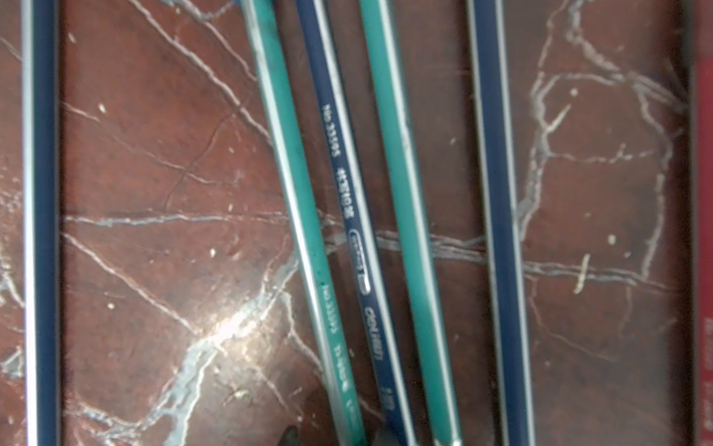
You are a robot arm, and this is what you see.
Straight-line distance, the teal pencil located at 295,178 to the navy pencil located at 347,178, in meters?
0.013 m
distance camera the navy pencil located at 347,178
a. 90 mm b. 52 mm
a. 90 mm
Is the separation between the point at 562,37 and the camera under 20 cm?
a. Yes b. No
a. Yes
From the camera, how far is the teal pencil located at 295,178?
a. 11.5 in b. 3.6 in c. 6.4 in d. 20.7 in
b. 3.6 in
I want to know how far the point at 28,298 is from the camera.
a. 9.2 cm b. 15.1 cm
a. 9.2 cm
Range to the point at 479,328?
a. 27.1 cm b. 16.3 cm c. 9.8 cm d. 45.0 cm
c. 9.8 cm
